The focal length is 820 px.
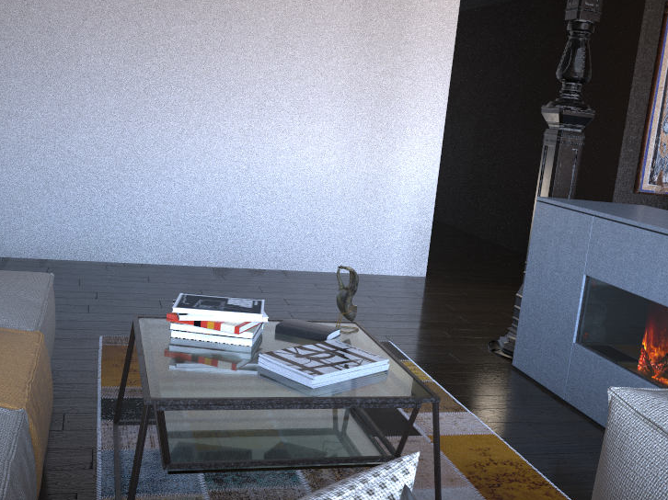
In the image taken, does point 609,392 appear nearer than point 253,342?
Yes

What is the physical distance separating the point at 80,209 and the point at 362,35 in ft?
7.18

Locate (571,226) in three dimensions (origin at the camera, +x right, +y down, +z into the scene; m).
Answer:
(1.03, -0.10, 3.48)

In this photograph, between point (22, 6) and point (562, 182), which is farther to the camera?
point (22, 6)

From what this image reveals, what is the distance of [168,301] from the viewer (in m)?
4.54

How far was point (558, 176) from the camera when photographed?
3999 mm

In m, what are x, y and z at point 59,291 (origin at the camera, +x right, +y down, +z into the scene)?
(-1.49, 0.23, 4.52)

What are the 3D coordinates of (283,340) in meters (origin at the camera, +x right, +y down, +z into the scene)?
(-0.16, 0.28, 2.54)

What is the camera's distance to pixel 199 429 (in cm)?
232

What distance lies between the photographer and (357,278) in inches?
105

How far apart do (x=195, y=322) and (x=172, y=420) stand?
292 mm

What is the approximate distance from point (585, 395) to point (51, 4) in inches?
152

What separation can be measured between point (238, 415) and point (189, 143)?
3.26 m

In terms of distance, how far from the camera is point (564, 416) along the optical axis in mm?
3290

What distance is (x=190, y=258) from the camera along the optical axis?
556cm

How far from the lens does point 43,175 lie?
5.22 meters

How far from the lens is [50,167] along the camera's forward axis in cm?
522

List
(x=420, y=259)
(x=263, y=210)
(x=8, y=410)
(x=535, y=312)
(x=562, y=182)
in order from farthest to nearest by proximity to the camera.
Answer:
(x=420, y=259) > (x=263, y=210) > (x=562, y=182) > (x=535, y=312) > (x=8, y=410)

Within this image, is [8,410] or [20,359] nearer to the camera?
[8,410]

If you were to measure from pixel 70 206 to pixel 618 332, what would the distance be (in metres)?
3.57

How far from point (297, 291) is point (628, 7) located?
352cm

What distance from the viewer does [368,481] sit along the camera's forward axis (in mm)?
851

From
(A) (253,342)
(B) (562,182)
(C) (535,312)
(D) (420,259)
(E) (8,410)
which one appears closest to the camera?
(E) (8,410)
